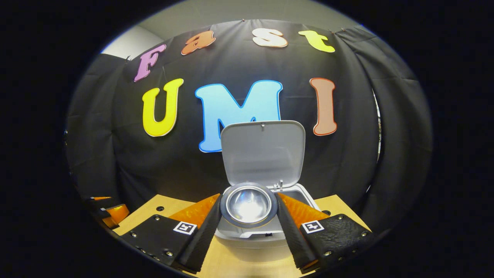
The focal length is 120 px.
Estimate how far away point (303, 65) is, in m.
0.411
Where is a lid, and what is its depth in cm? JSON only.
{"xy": [263, 145], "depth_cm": 26.1}
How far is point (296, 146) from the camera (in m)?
0.254
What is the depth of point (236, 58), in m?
0.424
